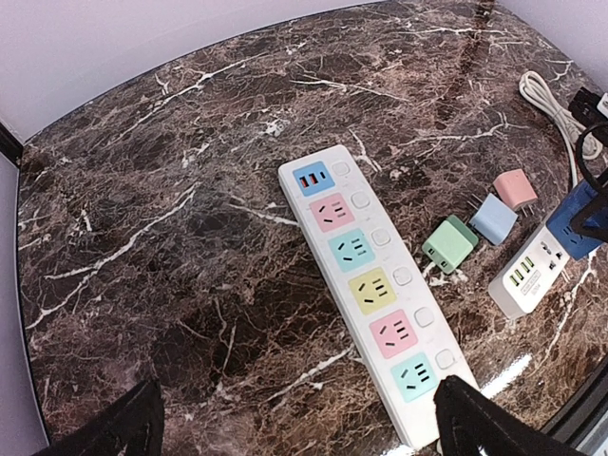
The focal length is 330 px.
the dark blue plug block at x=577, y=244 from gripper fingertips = 0.337m
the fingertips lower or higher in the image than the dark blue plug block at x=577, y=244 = lower
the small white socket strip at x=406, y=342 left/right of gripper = right
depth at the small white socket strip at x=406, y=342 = 0.253m
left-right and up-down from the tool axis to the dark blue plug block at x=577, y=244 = 0.292m right; 0.031m down
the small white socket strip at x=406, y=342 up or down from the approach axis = down
